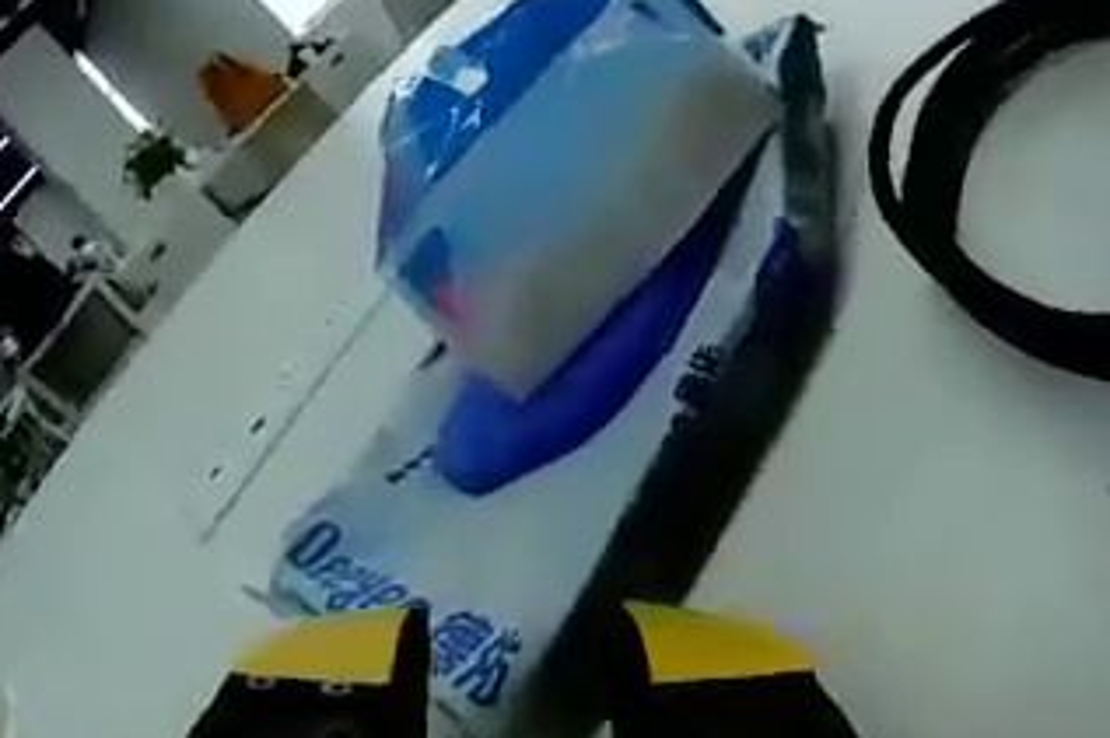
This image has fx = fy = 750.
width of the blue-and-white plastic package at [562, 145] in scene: 0.099 m
